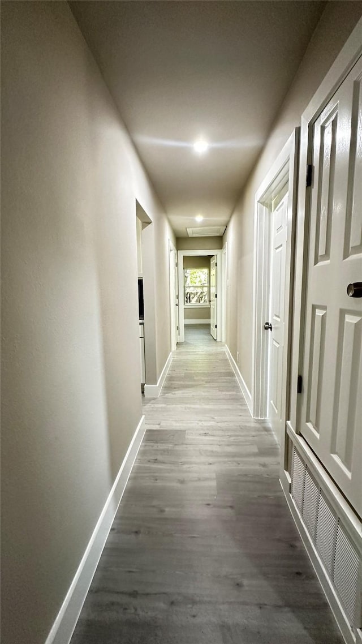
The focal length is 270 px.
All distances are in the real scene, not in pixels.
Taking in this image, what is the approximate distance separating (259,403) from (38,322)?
2170 millimetres

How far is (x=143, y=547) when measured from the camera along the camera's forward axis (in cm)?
129

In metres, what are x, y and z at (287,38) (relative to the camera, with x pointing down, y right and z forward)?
(-1.27, 0.48, 1.19)

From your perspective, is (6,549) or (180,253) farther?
(180,253)

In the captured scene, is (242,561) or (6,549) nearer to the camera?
(6,549)

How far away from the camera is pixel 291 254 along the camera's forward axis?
146 cm

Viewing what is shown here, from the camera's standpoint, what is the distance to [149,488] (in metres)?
1.67

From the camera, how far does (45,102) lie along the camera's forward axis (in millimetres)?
863

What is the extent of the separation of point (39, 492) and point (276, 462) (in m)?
1.62

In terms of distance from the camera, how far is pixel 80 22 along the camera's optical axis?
43.3 inches

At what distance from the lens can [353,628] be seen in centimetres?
89

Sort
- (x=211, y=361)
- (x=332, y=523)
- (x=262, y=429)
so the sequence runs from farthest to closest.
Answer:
(x=211, y=361)
(x=262, y=429)
(x=332, y=523)

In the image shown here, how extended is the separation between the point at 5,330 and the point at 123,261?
115 centimetres

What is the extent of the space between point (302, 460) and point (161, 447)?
1.11 metres

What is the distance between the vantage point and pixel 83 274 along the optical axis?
1146 mm

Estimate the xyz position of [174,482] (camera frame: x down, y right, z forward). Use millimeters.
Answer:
(1034, -42, 1719)

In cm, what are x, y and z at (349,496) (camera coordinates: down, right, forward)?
(60, 58, 92)

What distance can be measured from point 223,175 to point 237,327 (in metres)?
1.96

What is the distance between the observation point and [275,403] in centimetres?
225

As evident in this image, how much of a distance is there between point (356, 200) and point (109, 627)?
69.1 inches

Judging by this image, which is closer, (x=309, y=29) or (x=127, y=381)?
(x=309, y=29)

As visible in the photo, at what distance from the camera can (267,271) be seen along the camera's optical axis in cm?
234

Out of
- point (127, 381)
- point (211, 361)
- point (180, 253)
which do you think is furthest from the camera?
point (180, 253)
